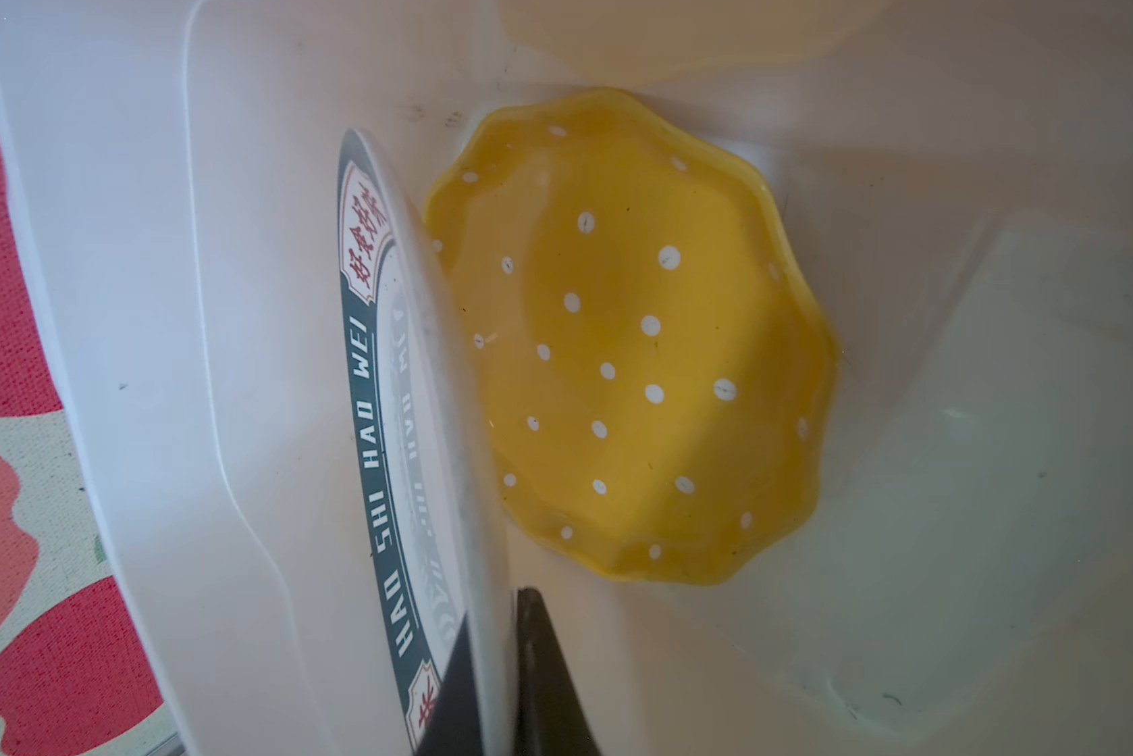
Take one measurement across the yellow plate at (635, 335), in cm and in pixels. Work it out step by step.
Physical span: about 18.7 cm
Edge pixels: (579, 94), (714, 584)
Apparent span = sqrt((714 - 579)^2 + (584 - 94)^2) = 508 px
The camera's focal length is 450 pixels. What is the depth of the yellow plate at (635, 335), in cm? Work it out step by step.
Depth = focal length * physical span / apparent span = 450 * 18.7 / 508 = 16.6 cm
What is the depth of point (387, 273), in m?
0.146
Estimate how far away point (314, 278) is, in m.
0.206
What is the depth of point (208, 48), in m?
0.146
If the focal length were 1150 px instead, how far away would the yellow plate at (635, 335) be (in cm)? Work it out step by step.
Depth = focal length * physical span / apparent span = 1150 * 18.7 / 508 = 42.3 cm
